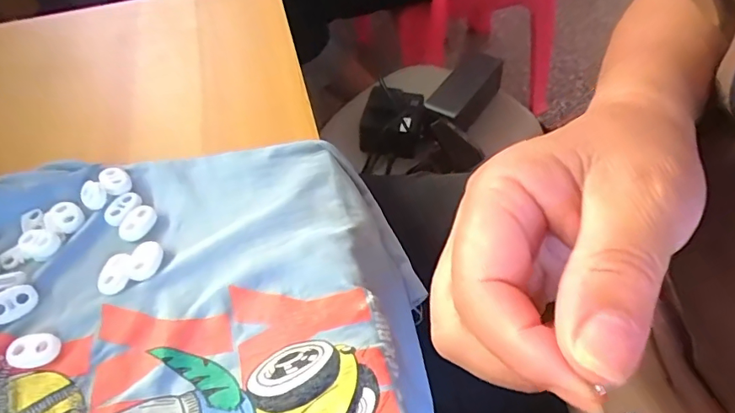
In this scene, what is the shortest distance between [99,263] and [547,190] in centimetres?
22.5

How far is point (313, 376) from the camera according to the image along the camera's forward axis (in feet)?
0.691

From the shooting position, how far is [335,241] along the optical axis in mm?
254

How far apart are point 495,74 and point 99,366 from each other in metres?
0.564

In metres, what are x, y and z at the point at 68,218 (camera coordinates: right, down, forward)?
(-0.165, 0.007, 0.273)

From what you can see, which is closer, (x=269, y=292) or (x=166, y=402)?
(x=166, y=402)

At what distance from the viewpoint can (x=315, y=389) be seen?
0.208 meters

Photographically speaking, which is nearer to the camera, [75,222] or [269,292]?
[269,292]

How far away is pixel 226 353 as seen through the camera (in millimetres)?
225

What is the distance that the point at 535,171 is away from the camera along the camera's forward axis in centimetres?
14.9

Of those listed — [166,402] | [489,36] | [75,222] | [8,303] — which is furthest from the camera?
[489,36]

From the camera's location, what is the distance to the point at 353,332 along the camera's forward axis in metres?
0.227

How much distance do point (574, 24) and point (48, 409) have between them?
145.9cm

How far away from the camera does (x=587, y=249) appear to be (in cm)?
13.2

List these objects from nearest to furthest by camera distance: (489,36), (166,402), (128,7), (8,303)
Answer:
(166,402)
(8,303)
(128,7)
(489,36)

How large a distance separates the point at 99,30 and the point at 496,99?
1.584 feet

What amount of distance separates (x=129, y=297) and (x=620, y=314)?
21.8cm

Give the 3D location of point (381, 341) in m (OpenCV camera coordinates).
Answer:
(0.006, 0.062, 0.225)

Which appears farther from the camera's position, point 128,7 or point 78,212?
point 128,7

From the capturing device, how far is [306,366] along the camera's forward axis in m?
0.215

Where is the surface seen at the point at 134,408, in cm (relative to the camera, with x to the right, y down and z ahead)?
(-9.9, 8.6, 21.1)

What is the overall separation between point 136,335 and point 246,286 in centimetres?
5.4

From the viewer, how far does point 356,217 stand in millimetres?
273
